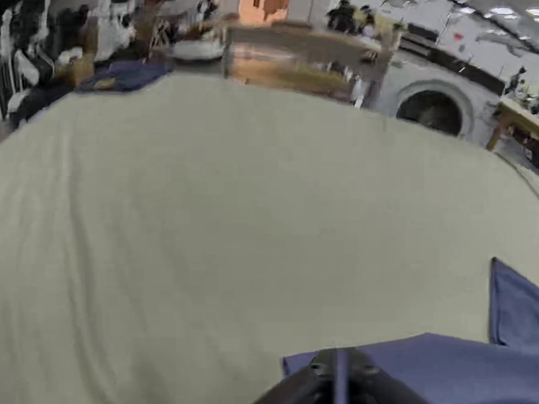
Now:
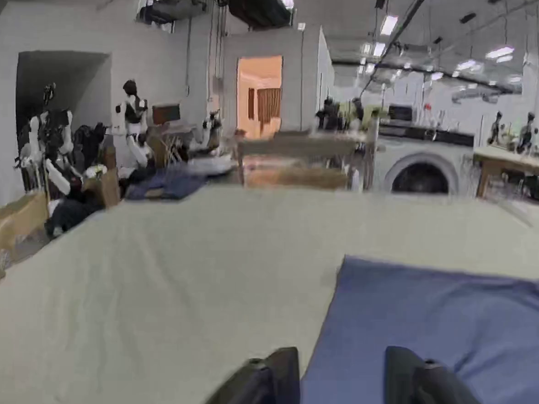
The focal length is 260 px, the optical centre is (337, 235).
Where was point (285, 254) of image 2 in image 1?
[243, 191]
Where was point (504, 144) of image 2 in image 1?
[519, 99]
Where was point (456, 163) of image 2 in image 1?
[477, 105]
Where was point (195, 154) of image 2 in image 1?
[183, 36]
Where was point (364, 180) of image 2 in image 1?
[367, 93]
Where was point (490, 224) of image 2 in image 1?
[511, 196]
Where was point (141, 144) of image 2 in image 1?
[125, 25]
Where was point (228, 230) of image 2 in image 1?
[175, 140]
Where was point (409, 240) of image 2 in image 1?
[420, 196]
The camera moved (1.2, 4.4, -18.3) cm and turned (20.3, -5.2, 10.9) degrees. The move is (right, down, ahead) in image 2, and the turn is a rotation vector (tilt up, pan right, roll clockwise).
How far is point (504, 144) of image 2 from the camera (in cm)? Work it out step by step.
In image 1: (519, 99)
Lens distortion: too large to triangulate
Depth ≈ 553.9 cm
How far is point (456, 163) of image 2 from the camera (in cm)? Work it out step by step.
In image 1: (477, 105)
Lens distortion: too large to triangulate
Depth ≈ 136.5 cm
